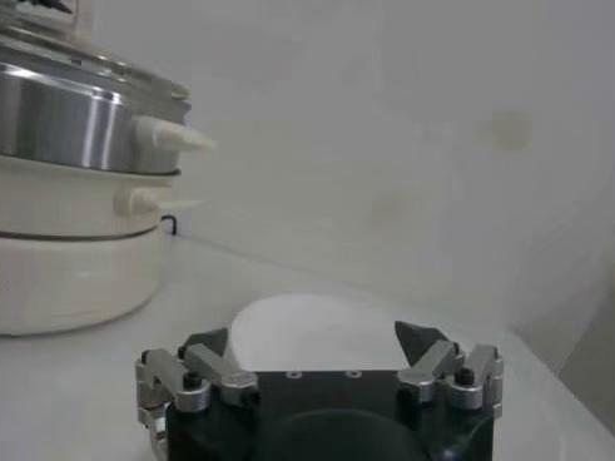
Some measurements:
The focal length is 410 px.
Depth-wise, of the table seen at (43, 388) and the point at (157, 301), the nearer is the table seen at (43, 388).
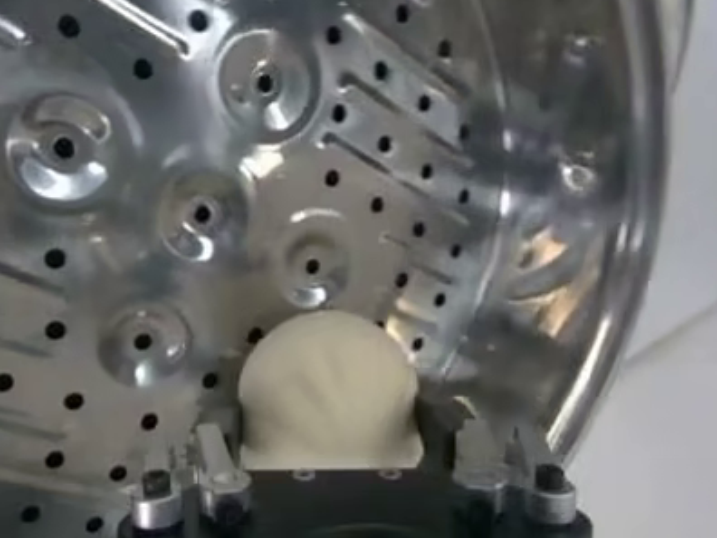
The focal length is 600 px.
Depth-wise, of the bun seen at (325, 395) and the perforated tray seen at (86, 205), the nearer is the perforated tray.
